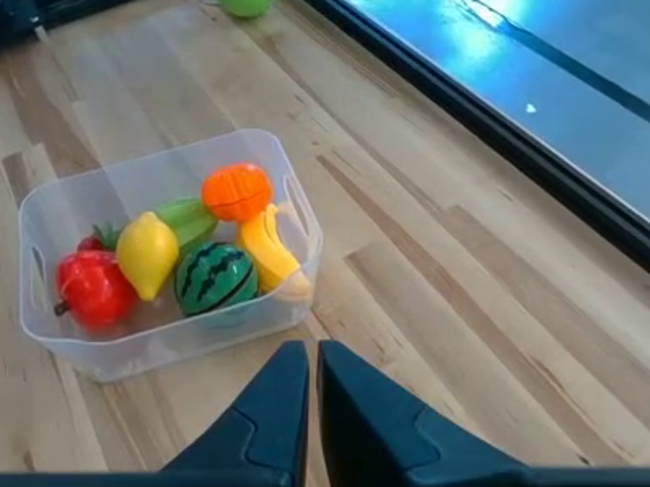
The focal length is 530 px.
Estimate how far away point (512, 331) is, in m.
0.378
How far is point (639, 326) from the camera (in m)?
0.370
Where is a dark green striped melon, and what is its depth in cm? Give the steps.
Pixel: (215, 276)
Endpoints: (175, 285), (253, 265)
Span in the image = sqrt((253 - 175)**2 + (285 - 265)**2) = 81 px
Physical span ~ 5.7 cm
Depth = focal length * physical span / span in the image = 530 * 5.7 / 81 = 37.3 cm
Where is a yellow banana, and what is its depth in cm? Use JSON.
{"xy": [259, 230], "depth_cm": 39.8}
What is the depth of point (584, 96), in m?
2.144
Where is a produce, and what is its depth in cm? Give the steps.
Pixel: (147, 246)
Endpoints: (122, 230), (169, 276)
Span in the image = sqrt((169 - 122)**2 + (276 - 230)**2) = 66 px
Physical span ~ 4.6 cm
Depth = focal length * physical span / span in the image = 530 * 4.6 / 66 = 36.9 cm
